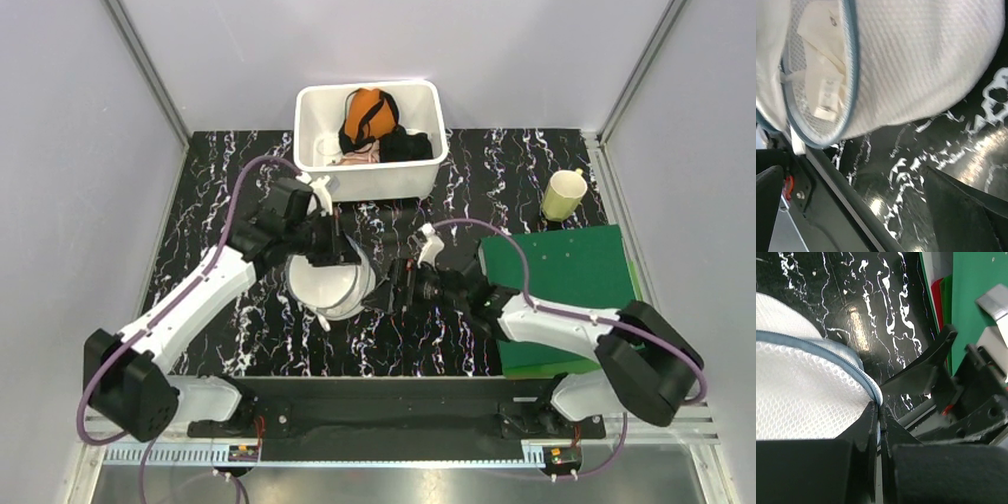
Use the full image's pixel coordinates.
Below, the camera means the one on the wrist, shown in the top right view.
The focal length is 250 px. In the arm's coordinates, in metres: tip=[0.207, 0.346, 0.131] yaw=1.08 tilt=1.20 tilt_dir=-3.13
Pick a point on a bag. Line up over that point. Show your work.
Bag: pixel (914, 43)
Where the gripper would land: (953, 168)
Gap right in the image ≈ 0.031 m, after correcting for the viewing angle (in raw pixels, the point is left of the landing spot)
Gap up in the image ≈ 0.076 m
Image right, in the arm's axes = (cos(yaw), sin(yaw)) = (cos(1.08), sin(1.08)) = (0.471, 0.882)
Image up, in the arm's axes = (-sin(yaw), cos(yaw)) = (-0.882, 0.471)
Move = gap right × image right + gap up × image up = 0.031 × (0.471, 0.882) + 0.076 × (-0.882, 0.471) = (-0.052, 0.063) m
New position = tip + move = (0.207, 0.346) + (-0.052, 0.063) = (0.155, 0.409) m
Length of the move = √((-0.052)² + 0.063²) = 0.082 m
Already lined up (within 0.02 m)? 0.082 ≥ 0.02, so no
